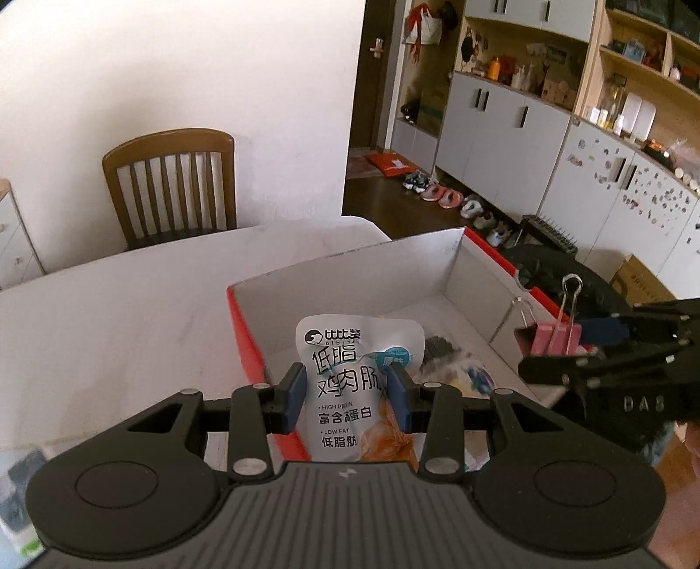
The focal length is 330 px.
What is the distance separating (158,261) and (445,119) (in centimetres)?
231.3

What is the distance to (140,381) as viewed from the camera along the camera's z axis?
0.290 metres

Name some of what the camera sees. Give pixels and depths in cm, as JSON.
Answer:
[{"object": "white table", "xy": [110, 315], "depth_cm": 34.4}, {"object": "white chicken-breast snack pouch", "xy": [355, 372], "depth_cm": 14.5}, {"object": "pink clip", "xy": [554, 339], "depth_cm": 16.7}, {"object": "red box", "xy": [245, 333], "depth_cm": 22.8}]

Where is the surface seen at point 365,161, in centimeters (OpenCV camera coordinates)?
(17.0, -114.3, 270.2)

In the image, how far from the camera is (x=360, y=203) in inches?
85.47

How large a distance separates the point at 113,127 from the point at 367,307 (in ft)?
3.207

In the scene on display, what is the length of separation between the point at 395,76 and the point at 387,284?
2.740 metres

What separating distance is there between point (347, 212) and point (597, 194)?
151.6cm

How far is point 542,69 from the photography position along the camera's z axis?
4.877 ft

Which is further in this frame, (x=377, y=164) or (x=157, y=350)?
(x=377, y=164)

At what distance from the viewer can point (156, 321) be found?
0.350 m

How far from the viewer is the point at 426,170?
8.234 feet

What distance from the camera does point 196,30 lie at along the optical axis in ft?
2.138

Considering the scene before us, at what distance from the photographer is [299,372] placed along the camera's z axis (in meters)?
0.133

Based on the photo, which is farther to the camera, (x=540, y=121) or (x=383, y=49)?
(x=383, y=49)

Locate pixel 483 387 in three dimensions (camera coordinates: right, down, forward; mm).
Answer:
(127, 87, 275)

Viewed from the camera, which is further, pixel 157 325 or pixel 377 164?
pixel 377 164

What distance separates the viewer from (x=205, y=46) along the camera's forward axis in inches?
27.71
